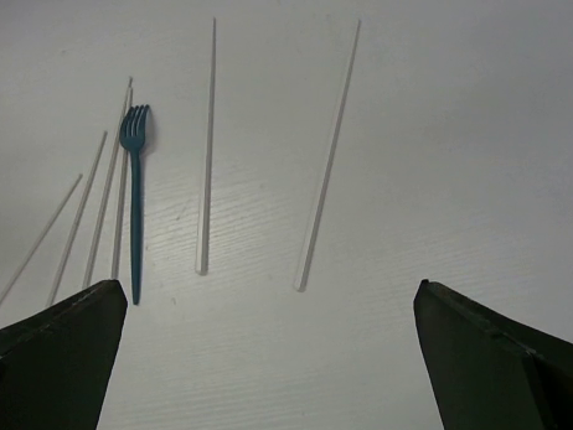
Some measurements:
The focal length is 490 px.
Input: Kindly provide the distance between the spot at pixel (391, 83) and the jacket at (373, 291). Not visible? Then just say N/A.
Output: N/A
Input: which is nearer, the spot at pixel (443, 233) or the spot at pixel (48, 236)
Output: The nearer one is the spot at pixel (443, 233).
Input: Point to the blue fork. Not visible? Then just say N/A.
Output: (135, 195)
